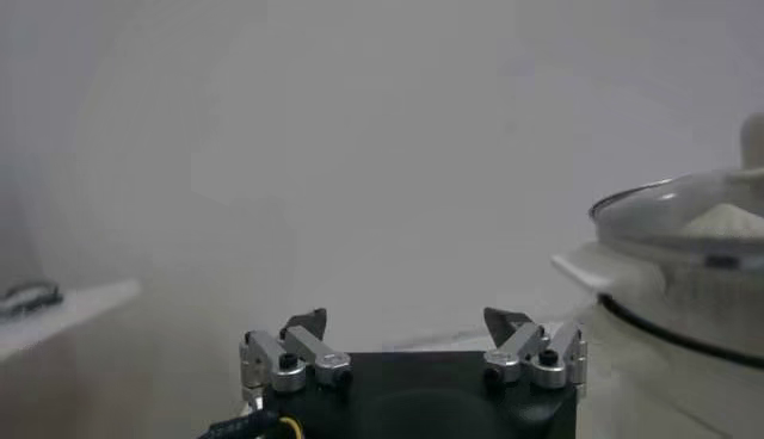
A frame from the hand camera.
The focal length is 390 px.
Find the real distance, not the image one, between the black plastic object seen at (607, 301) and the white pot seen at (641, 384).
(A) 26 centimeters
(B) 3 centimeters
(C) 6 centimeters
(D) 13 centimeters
C
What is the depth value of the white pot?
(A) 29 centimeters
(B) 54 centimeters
A
